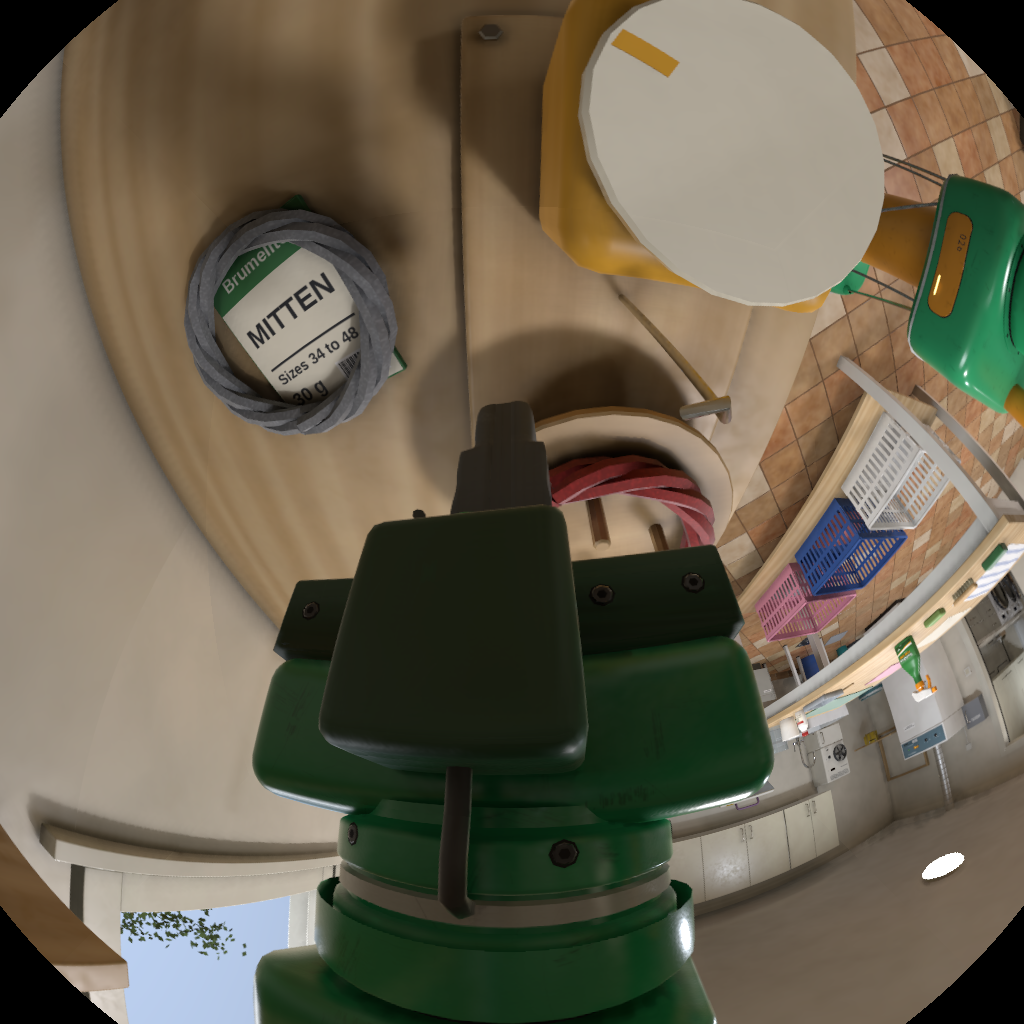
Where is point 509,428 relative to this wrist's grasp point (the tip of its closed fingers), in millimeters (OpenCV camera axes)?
(0, 4, -24)

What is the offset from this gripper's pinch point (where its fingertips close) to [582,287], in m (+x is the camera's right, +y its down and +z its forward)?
(0.041, -0.094, 0.036)

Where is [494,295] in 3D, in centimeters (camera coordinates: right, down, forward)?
(-1.0, -12.2, 19.5)

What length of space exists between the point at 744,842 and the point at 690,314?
398.0 centimetres

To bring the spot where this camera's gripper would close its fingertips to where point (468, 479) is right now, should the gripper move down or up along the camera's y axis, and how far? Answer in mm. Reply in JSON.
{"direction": "down", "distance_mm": 23}

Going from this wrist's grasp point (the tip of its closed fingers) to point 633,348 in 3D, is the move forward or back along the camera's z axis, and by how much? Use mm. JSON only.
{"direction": "forward", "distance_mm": 62}

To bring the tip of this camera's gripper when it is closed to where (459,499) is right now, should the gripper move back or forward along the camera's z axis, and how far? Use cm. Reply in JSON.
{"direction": "back", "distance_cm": 4.7}

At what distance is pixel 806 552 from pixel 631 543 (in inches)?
71.08

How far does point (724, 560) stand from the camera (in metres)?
1.887

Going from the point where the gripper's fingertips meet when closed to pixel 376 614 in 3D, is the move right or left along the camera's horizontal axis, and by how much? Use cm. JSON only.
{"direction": "left", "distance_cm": 1.6}

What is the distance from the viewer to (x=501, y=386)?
23.8 centimetres

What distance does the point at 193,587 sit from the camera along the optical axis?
0.350m

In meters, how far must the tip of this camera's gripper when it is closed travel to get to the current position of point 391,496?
0.203

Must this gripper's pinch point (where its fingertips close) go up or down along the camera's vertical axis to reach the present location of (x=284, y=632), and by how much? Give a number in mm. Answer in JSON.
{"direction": "down", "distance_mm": 59}

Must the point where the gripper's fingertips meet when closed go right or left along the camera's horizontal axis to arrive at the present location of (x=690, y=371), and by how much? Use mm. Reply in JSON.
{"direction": "right", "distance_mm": 62}

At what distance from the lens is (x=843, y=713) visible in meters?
2.271

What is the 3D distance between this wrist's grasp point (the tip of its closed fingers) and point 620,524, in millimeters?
132

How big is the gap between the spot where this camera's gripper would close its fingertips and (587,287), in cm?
10.9

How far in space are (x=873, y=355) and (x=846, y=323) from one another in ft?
0.798

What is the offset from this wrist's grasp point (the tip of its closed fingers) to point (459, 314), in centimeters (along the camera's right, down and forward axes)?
(-3.1, -9.0, 6.3)
